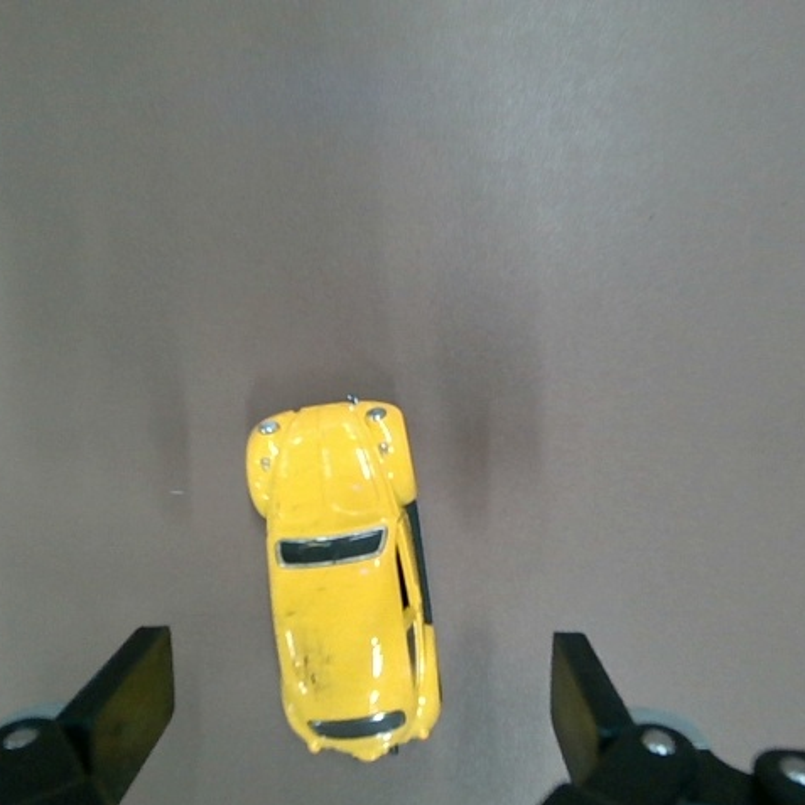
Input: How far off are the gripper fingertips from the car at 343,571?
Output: ~0.9 in
